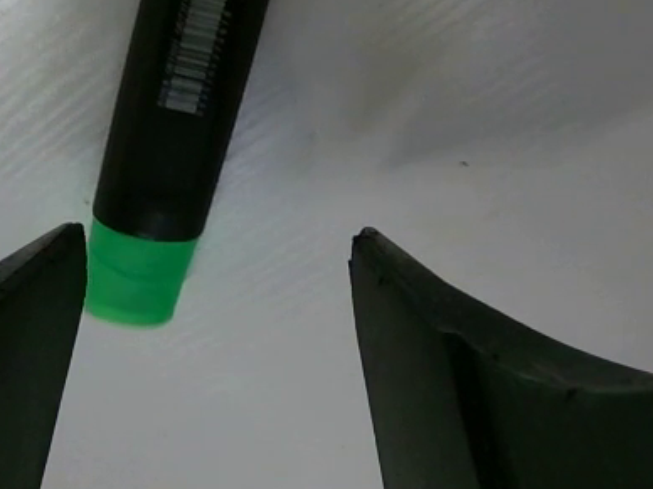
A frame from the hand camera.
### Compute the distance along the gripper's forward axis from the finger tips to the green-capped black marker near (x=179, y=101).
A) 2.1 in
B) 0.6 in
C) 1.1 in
B) 0.6 in

